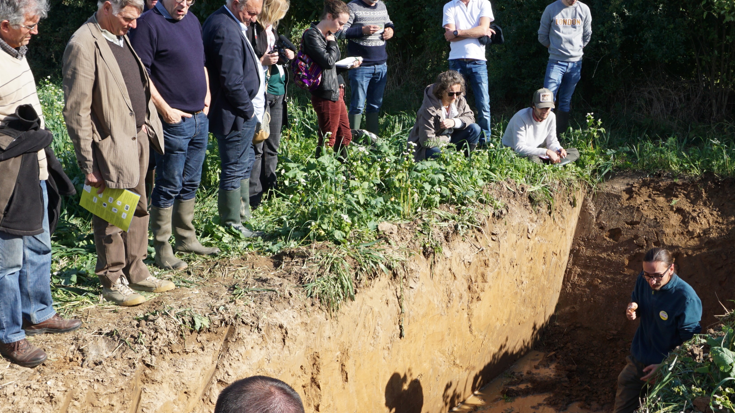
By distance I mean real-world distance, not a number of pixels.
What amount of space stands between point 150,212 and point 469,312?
2.80 metres

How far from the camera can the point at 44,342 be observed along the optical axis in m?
4.30

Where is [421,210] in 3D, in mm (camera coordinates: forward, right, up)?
(6272, 440, -35)

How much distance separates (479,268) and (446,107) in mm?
1570

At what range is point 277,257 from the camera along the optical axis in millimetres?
5528

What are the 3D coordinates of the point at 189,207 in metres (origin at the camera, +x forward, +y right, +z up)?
(5.48, -1.28, -0.01)

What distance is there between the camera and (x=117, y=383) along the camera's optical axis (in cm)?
417

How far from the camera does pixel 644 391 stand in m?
5.52

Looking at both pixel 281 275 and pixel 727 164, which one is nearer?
pixel 281 275

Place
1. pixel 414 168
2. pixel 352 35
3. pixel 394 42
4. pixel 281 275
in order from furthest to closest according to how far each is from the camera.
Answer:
pixel 394 42 → pixel 352 35 → pixel 414 168 → pixel 281 275

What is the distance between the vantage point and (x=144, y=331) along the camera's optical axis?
14.6ft

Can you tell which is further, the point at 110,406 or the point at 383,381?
the point at 383,381

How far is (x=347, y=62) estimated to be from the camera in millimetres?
7496

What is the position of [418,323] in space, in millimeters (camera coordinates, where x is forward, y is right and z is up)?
(5968, 400, -918)

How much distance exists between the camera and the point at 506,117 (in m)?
10.1

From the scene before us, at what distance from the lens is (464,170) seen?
22.4 ft

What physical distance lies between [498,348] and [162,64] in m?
3.91

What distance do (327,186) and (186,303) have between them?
1691 millimetres

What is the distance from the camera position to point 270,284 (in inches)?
201

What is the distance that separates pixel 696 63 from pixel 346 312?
6.39 meters

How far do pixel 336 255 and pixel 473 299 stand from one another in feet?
5.30

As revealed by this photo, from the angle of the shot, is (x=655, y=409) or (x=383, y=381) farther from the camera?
(x=383, y=381)

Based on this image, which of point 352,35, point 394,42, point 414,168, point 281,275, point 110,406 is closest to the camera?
point 110,406
